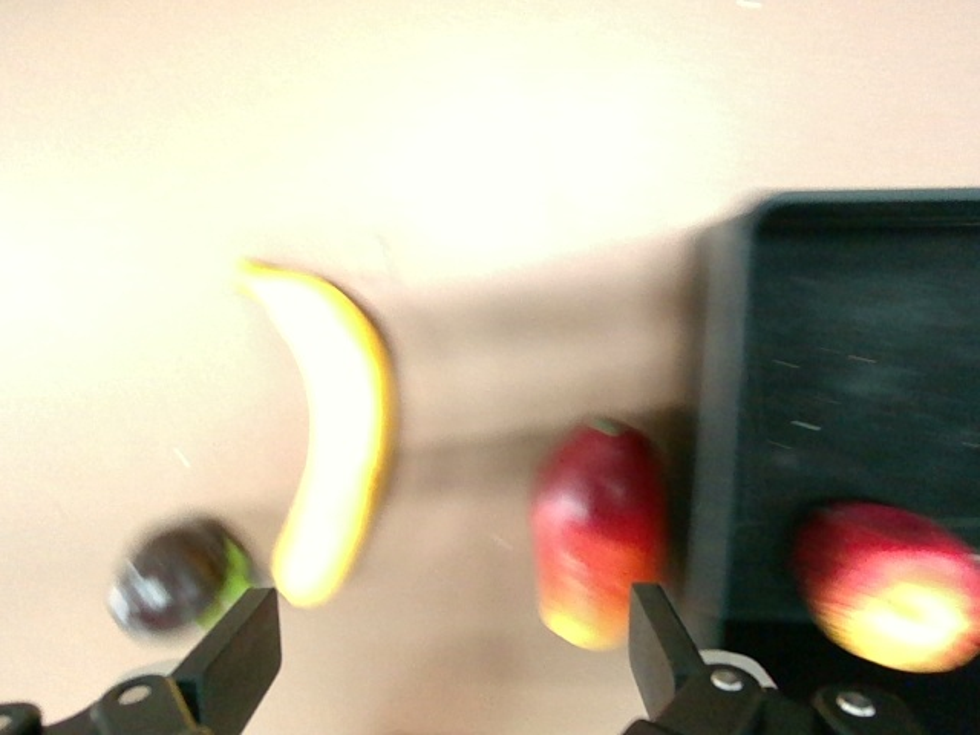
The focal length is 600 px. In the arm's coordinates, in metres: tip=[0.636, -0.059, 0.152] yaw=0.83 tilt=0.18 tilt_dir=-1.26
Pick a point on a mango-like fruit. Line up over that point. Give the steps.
Mango-like fruit: at (601, 529)
Where the gripper would land: (503, 415)
Error right in the image ~ 0.049 m
Error up in the image ~ -0.036 m
Image right, in the arm's axes = (cos(yaw), sin(yaw)) = (cos(0.83), sin(0.83)) = (0.675, 0.738)
Image up, in the arm's axes = (-sin(yaw), cos(yaw)) = (-0.738, 0.675)
Move = error right * image right + error up * image up = 0.049 * (0.675, 0.738) + (-0.036) * (-0.738, 0.675) = (0.060, 0.012) m
Target = tip + move = (0.636, -0.059) + (0.060, 0.012) = (0.696, -0.047) m
Distance to move = sqrt(0.060**2 + 0.012**2) = 0.061 m
Lined up before moving (within 0.02 m)? 0.061 >= 0.02, so no
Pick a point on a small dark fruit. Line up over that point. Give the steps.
Small dark fruit: at (176, 579)
Where the gripper would land: (503, 415)
Error right in the image ~ -0.170 m
Error up in the image ~ -0.078 m
Image right, in the arm's axes = (cos(yaw), sin(yaw)) = (cos(0.83), sin(0.83)) = (0.675, 0.738)
Image up, in the arm's axes = (-sin(yaw), cos(yaw)) = (-0.738, 0.675)
Move = error right * image right + error up * image up = -0.170 * (0.675, 0.738) + (-0.078) * (-0.738, 0.675) = (-0.057, -0.178) m
Target = tip + move = (0.636, -0.059) + (-0.057, -0.178) = (0.579, -0.237) m
Distance to move = sqrt((-0.057)**2 + (-0.178)**2) = 0.187 m
Lined up before moving (within 0.02 m)? 0.187 >= 0.02, so no
